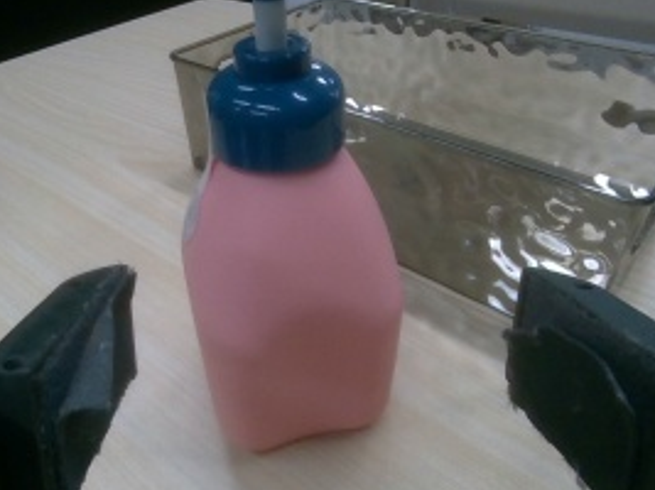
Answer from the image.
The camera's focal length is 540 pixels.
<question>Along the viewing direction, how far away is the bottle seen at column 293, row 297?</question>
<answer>0.150 meters.</answer>
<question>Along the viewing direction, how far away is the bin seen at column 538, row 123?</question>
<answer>0.357 meters.</answer>
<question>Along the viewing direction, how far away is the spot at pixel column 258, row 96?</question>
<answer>0.131 meters.</answer>
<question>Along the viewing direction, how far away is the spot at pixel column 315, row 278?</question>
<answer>0.149 meters.</answer>
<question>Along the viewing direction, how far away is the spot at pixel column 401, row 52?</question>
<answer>0.391 meters.</answer>
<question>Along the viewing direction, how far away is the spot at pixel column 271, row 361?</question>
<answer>0.160 meters.</answer>
